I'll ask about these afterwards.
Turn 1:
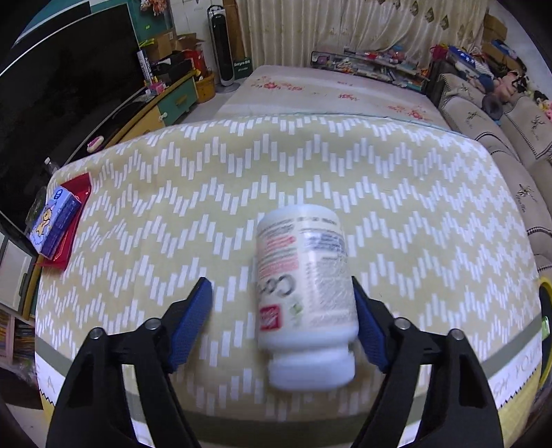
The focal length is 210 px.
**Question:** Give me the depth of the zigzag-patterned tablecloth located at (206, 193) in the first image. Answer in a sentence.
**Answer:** From where the picture was taken, the zigzag-patterned tablecloth located at (206, 193) in the first image is about 15.1 cm away.

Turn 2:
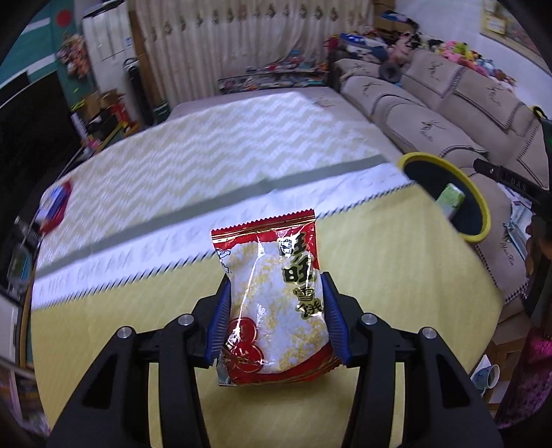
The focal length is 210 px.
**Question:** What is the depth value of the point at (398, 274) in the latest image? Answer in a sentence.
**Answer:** The z-distance from the camera to the point at (398, 274) in the latest image is 16.6 cm.

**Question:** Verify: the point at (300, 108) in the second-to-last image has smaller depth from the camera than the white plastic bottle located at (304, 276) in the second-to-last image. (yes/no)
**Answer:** no

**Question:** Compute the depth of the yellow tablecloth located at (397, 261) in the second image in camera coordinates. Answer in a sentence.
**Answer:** The camera sees the yellow tablecloth located at (397, 261) in the second image at a depth of 17.3 cm.

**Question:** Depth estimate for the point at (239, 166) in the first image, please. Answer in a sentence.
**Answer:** The point at (239, 166) in the first image has a depth from the camera of 15.6 cm.

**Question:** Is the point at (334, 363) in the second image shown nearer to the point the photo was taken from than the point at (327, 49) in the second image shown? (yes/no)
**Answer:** yes

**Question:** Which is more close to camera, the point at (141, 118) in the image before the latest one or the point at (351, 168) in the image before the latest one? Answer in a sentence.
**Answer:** The point at (141, 118) in the image before the latest one and the point at (351, 168) in the image before the latest one differ in depth, and the closer of them is the point at (351, 168) in the image before the latest one.

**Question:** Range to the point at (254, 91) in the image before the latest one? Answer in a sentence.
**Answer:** Looking through the camera, the point at (254, 91) in the image before the latest one is about 135.9 cm away.

